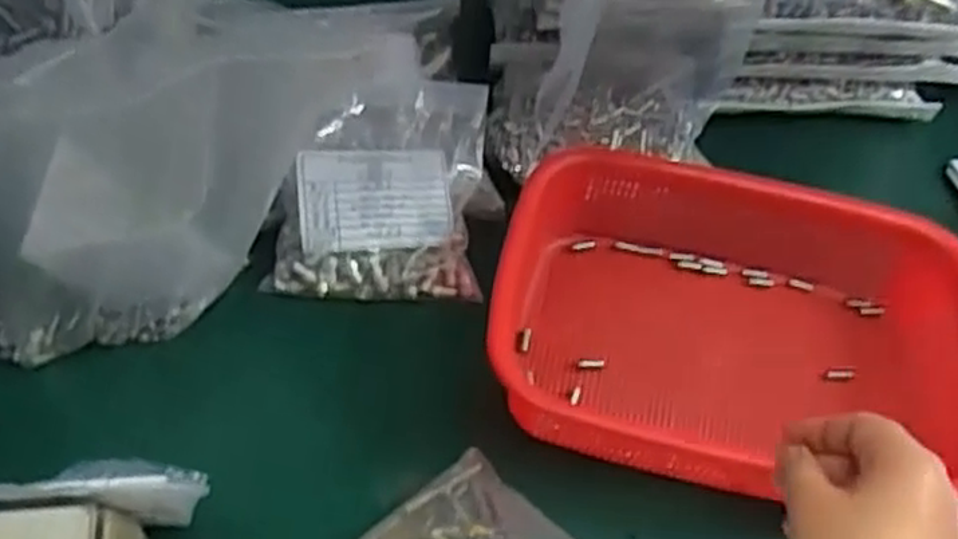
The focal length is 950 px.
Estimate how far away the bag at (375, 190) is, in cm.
65.4
